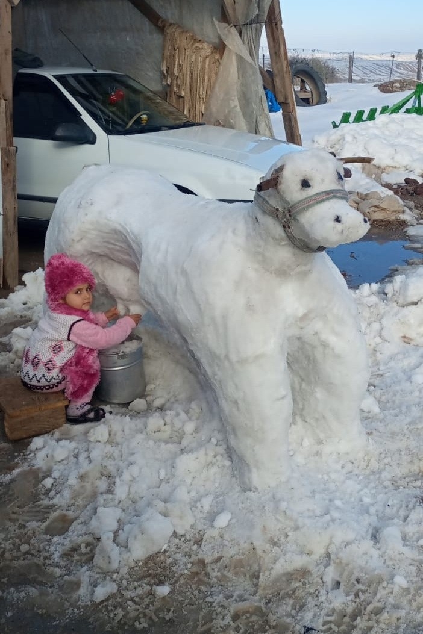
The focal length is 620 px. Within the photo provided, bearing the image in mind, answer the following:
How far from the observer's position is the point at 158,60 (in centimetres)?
827

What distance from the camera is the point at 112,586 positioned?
2418 mm

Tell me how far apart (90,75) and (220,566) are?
18.0 ft

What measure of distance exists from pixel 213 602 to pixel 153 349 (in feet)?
5.88

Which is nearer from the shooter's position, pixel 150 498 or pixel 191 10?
pixel 150 498

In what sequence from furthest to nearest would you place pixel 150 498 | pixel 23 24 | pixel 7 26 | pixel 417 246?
pixel 23 24 → pixel 417 246 → pixel 7 26 → pixel 150 498

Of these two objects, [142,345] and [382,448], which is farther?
[142,345]

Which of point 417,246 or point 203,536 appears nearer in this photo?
point 203,536

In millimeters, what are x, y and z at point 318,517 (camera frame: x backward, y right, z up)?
(-2602, 449, -842)

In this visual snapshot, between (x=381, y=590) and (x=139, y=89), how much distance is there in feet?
18.7

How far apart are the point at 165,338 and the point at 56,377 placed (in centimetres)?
66

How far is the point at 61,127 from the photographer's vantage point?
5.93 m

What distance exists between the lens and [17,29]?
8422mm

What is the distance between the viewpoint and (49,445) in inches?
130

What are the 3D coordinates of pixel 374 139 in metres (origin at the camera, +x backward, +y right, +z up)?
(-10.54, 2.77, 3.02)

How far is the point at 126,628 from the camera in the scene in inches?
89.3

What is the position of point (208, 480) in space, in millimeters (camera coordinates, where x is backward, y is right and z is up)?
(-2918, -16, -772)

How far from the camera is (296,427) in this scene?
10.0 feet

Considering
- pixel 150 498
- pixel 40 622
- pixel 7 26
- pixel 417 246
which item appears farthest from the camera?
pixel 417 246

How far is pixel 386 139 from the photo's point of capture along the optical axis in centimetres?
1095

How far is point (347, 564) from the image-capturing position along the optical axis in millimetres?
2426

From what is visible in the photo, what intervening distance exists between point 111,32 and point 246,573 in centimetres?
787

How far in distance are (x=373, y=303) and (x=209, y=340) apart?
2.35 metres
